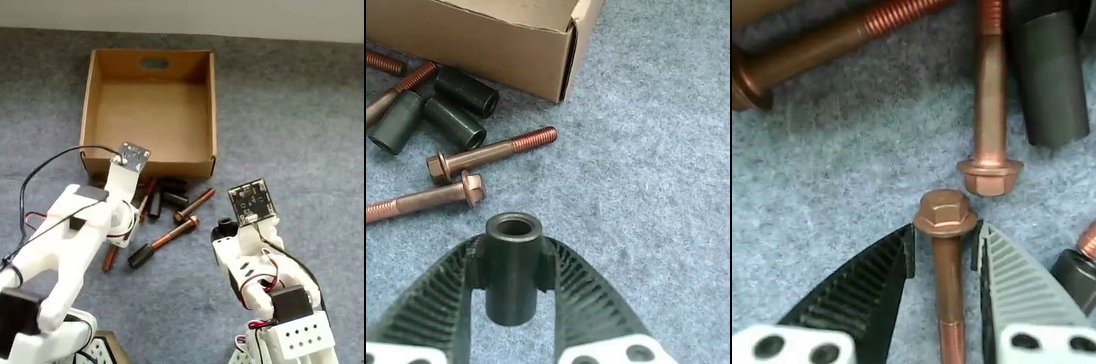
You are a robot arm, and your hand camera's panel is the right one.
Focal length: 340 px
**How far would I have to move to get from the sleeve at (1052, 84) to the copper bolt at (946, 261) in a straight line, in cm? Roughly is fine.**
6 centimetres

**From where this photo was taken, how far away is the sleeve at (1052, 84), in cm? Roughly is fine.**
8 centimetres

**Estimate how far from the lens the copper bolt at (946, 261) is. Answer in cm. Roughly is fine.**
11 centimetres

**Give me the range from the camera to the spot at (808, 131). Answer in cm. Roughly is fine.**
11 centimetres

**How far from the camera would you say the spot at (818, 39) is, in cm? Roughly is fine.**
9 centimetres

**Pick the nearer of the spot at (968, 241) and the spot at (929, 38).**
the spot at (929, 38)

**At what distance from the camera does the spot at (866, 282) appear, in cm? Roughly is fine.**
9 centimetres

